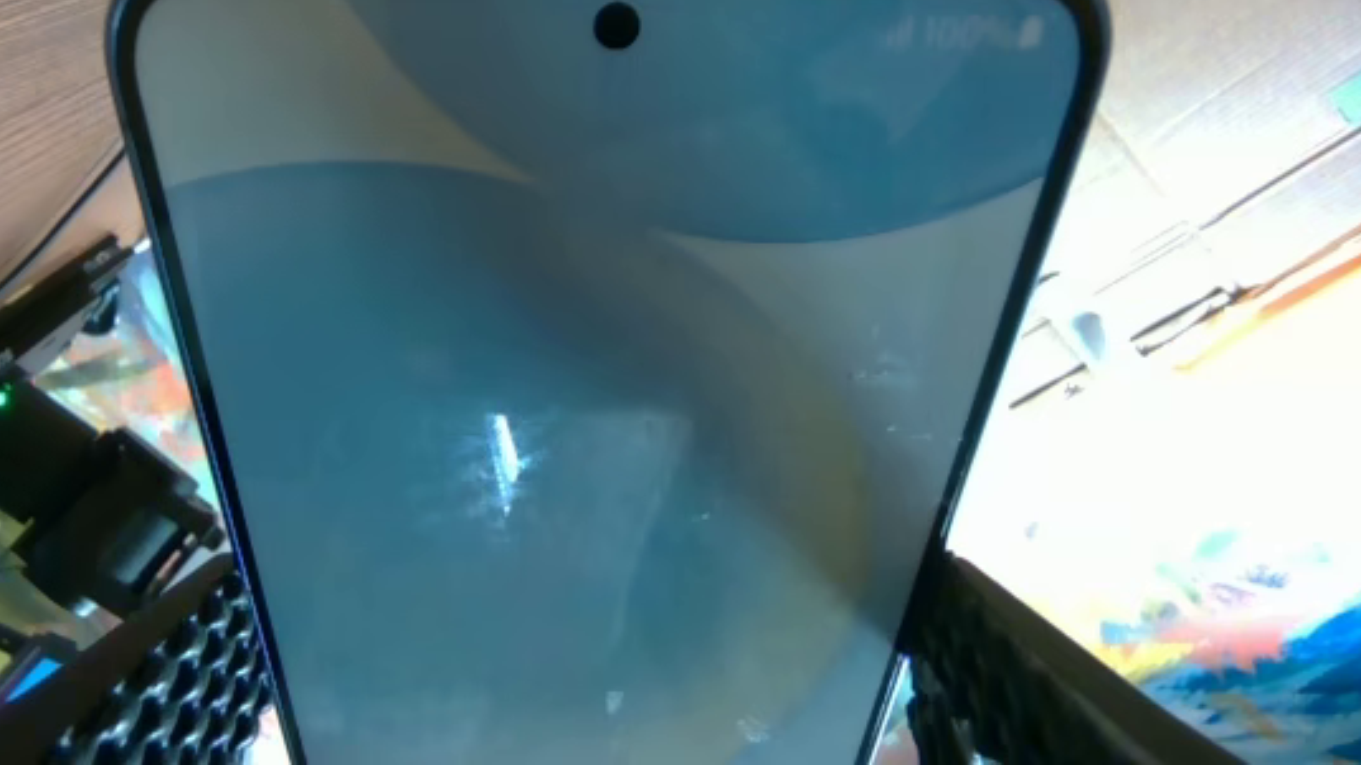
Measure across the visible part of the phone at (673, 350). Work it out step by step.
Physical span ≈ 7.5 cm
Edges: (183, 350), (1007, 350)
Span in the image = 1007 − 183 = 824 px
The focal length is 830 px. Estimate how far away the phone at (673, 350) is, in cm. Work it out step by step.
Distance from the camera = focal length × physical span ÷ span in the image = 830 × 7.5 ÷ 824 = 7.6 cm
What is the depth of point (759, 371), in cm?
7.7
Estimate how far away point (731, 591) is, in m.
0.089
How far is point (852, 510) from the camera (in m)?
0.084
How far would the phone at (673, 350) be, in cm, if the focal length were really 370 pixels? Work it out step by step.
Distance from the camera = focal length × physical span ÷ span in the image = 370 × 7.5 ÷ 824 = 3.4 cm
